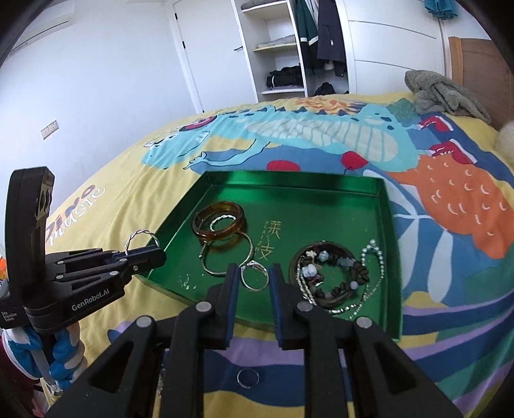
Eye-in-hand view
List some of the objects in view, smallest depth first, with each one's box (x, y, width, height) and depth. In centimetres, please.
silver bead chain: [296, 239, 89, 81], 19.8 cm
dark beaded bracelet: [288, 241, 81, 68], 20.2 cm
green metal tray: [142, 171, 260, 169], 27.6 cm
brown bangle: [191, 202, 54, 41], 29.7 cm
black bag: [314, 82, 22, 13], 123.6 cm

